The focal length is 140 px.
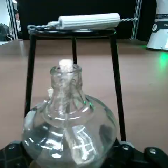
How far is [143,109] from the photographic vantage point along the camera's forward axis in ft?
0.77

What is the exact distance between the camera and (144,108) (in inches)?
9.27

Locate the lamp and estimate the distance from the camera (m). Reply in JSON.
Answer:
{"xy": [69, 129], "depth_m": 0.103}

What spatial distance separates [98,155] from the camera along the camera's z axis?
0.10m

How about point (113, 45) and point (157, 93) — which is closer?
point (113, 45)

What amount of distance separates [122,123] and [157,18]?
30.43 inches

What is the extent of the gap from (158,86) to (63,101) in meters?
0.29

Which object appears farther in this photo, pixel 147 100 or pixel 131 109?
pixel 147 100

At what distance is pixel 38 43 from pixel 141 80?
0.87 metres

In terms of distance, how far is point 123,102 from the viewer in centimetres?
25.2

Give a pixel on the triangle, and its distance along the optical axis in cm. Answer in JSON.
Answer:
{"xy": [89, 20], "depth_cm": 9.9}

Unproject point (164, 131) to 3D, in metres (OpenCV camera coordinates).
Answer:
(0.109, 0.064, 0.184)

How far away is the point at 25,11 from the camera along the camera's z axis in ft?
3.88

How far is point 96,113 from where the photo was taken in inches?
4.51

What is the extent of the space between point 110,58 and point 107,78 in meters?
0.23

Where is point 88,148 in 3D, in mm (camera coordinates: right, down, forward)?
(3, 47, 99)

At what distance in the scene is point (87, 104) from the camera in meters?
0.11

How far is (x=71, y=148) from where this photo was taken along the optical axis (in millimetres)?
96

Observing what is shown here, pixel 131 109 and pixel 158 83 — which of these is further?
pixel 158 83
